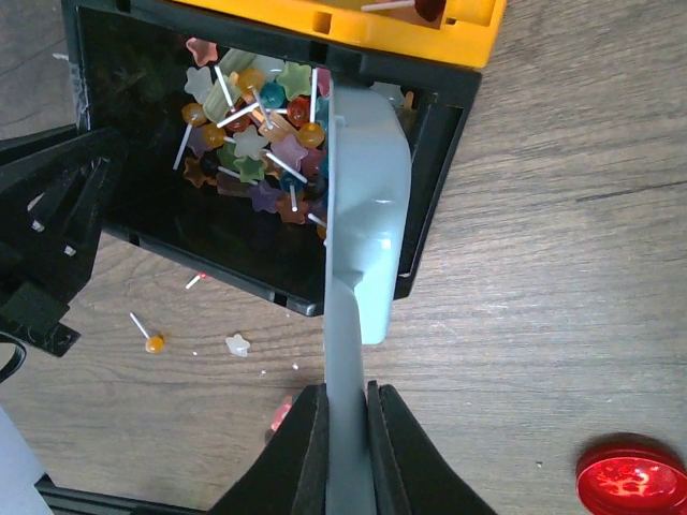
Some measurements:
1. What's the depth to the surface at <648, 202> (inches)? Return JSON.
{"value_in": 8.0}
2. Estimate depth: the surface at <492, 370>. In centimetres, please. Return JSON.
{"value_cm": 27.3}
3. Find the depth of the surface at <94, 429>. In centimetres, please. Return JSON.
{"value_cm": 49.1}
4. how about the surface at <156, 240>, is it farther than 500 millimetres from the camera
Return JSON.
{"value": false}
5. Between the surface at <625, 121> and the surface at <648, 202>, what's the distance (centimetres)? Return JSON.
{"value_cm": 4.2}
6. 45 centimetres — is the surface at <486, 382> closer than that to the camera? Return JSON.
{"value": true}
